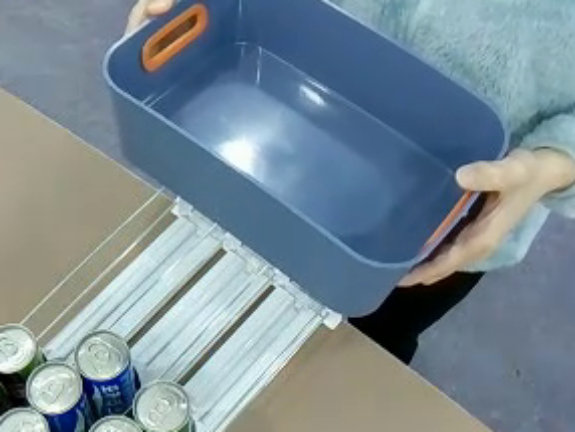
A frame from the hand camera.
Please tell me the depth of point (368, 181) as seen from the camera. Roughly 66.4 centimeters.
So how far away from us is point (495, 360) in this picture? Roughly 185.7 centimeters.
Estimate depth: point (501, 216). Roughly 56.7 centimeters.
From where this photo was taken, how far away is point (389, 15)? Roughly 70.8 centimeters.
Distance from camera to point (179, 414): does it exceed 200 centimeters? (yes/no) No.
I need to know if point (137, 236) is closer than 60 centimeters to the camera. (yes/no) No.
